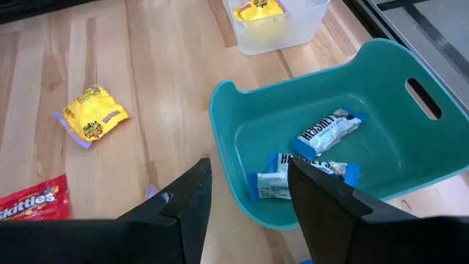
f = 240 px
Question: How much more forward travel do the fingers need to be level with the teal bin at 242,110? Round it.
Answer: 17 centimeters

Question: Does the ray from the fingers go within 4 centimeters of the teal bin at 242,110?
Answer: yes

